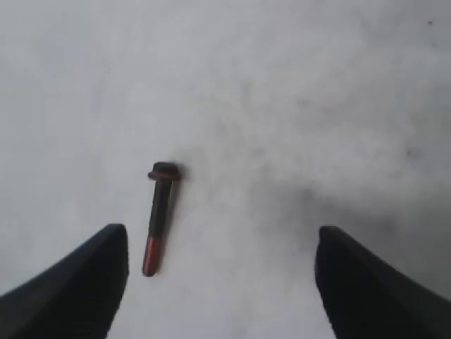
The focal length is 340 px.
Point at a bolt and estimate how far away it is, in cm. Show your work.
Pixel: (158, 219)
Edge pixels: (143, 261), (167, 162)
Apparent size = √((167 − 143)² + (261 − 162)²) = 102 px
Physical size ≈ 6.9 cm
Depth = focal length × physical size ÷ apparent size = 340 × 6.9 ÷ 102 = 23.0 cm
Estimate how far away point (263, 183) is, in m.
0.201
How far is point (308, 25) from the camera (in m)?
0.191
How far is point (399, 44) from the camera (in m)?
0.170
